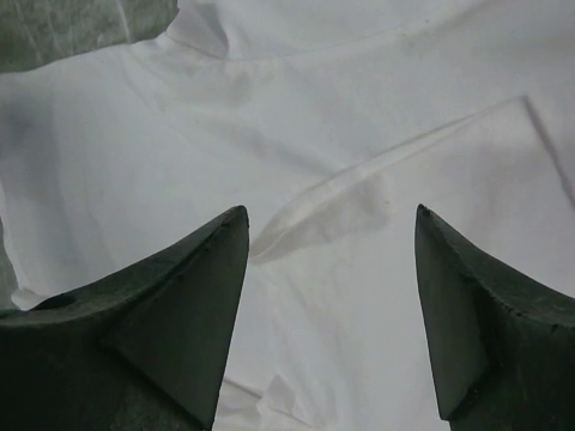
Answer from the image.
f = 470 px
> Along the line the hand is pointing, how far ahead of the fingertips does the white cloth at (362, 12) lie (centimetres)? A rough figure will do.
13 centimetres
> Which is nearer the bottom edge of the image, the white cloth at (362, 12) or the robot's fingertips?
the robot's fingertips
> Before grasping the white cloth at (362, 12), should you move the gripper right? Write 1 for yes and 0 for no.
1
